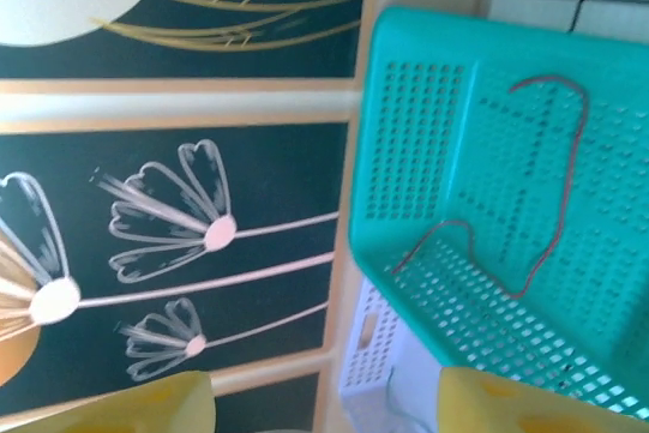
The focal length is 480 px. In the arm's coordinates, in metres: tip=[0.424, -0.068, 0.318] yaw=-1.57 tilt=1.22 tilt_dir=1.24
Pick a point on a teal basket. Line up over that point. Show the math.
Teal basket: at (454, 146)
Where the gripper would land: right of the image
Gap right in the image ≈ -0.337 m
Gap up in the image ≈ 0.046 m
Image right, in the arm's axes = (cos(yaw), sin(yaw)) = (cos(-1.57), sin(-1.57)) = (0.001, -1.000)
Image up, in the arm's axes = (-sin(yaw), cos(yaw)) = (1.000, 0.001)
Move = gap right * image right + gap up * image up = -0.337 * (0.001, -1.000) + 0.046 * (1.000, 0.001) = (0.046, 0.337) m
Target = tip + move = (0.424, -0.068) + (0.046, 0.337) = (0.470, 0.269) m
Distance to move = sqrt(0.046^2 + 0.337^2) = 0.340 m
Already lined up (within 0.02 m)? 0.340 >= 0.02, so no
